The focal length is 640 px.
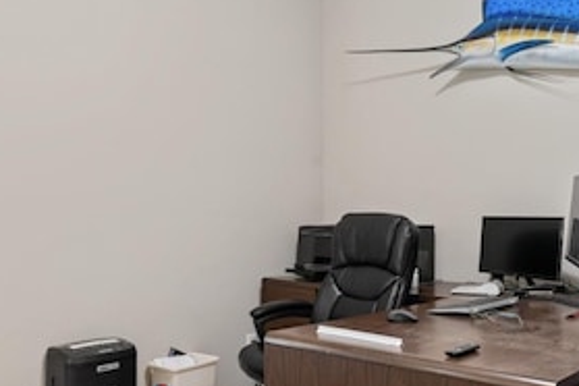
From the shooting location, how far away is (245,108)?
3921mm

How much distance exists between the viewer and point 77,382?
278 centimetres

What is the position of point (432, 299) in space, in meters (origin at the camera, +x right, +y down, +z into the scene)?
(0.70, 0.53, 3.11)

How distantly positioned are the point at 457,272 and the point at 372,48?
152cm

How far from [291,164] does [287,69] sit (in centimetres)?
61

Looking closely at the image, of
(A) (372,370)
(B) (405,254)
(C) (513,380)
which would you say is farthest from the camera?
(B) (405,254)

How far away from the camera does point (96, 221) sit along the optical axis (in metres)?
3.15

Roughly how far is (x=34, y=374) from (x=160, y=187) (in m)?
1.11

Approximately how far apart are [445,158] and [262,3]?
1.48 metres

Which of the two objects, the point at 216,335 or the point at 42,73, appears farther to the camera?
the point at 216,335

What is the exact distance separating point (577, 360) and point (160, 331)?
2318 mm

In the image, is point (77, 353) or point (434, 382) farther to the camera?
point (77, 353)

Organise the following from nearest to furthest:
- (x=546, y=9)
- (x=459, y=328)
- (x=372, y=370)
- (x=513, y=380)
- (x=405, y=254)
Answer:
1. (x=513, y=380)
2. (x=372, y=370)
3. (x=459, y=328)
4. (x=405, y=254)
5. (x=546, y=9)

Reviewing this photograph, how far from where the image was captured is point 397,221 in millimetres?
2935

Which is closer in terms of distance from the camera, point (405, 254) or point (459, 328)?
point (459, 328)

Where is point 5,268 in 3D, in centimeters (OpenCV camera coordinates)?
(-124, 33, 282)

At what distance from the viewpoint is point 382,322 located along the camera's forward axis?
222 centimetres

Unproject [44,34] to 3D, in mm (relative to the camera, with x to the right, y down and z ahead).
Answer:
(-1110, -715, 2999)

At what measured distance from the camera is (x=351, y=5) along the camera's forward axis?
4308 millimetres

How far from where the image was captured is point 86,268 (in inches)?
122

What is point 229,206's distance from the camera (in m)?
3.80

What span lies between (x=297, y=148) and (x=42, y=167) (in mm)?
1748

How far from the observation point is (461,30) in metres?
3.72
